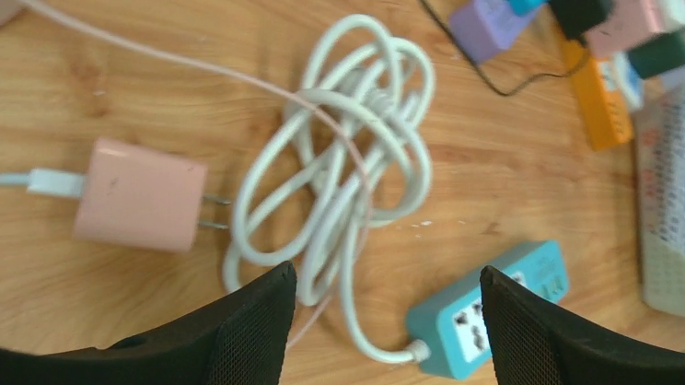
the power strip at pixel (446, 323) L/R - right
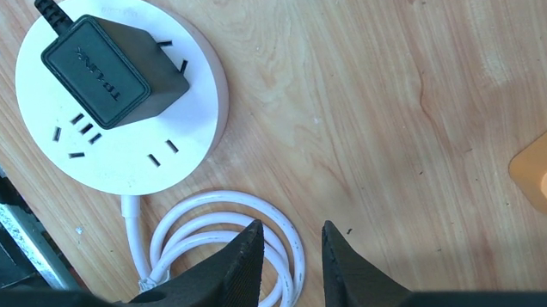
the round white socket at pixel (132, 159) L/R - left
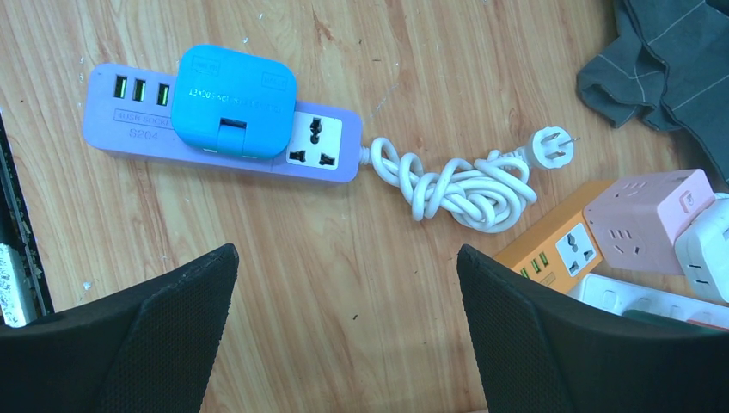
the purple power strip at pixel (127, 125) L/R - left
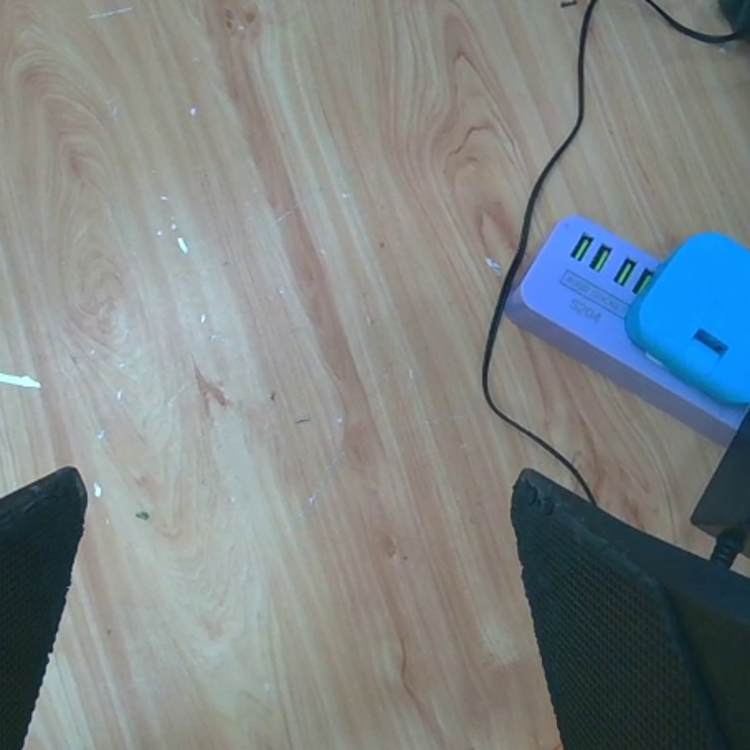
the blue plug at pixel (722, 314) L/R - right
